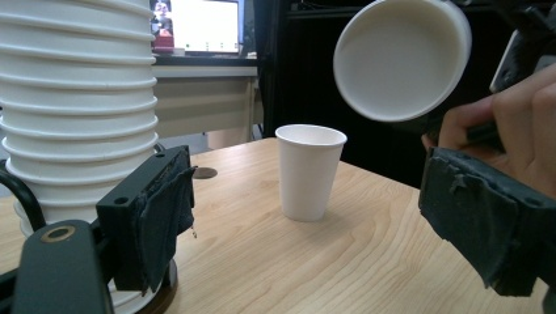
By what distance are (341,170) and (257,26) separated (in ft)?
4.06

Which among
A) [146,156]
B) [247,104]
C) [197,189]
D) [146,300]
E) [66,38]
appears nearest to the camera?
[66,38]

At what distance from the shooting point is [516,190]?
68 millimetres

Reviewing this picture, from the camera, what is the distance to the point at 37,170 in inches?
6.24

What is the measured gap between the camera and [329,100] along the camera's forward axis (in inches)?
56.81

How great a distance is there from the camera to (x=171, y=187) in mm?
79

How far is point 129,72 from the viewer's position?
0.547 ft

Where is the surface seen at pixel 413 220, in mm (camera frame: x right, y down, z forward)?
(185, 87, 386)

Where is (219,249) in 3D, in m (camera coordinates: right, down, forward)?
(-0.063, 0.100, 0.308)

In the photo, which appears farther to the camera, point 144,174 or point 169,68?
point 169,68

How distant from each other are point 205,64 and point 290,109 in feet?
1.70

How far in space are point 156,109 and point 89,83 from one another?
157.6 centimetres

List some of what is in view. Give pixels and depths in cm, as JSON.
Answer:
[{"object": "lit screen", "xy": [203, 25], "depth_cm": 195.5}, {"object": "pale counter", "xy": [203, 69], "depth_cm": 160.0}]

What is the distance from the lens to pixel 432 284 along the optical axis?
0.28 meters

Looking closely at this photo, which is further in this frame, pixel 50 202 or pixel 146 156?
pixel 146 156

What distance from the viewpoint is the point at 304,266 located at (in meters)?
0.29

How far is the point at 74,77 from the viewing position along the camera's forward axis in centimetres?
14.7

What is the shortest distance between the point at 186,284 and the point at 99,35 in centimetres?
21.3
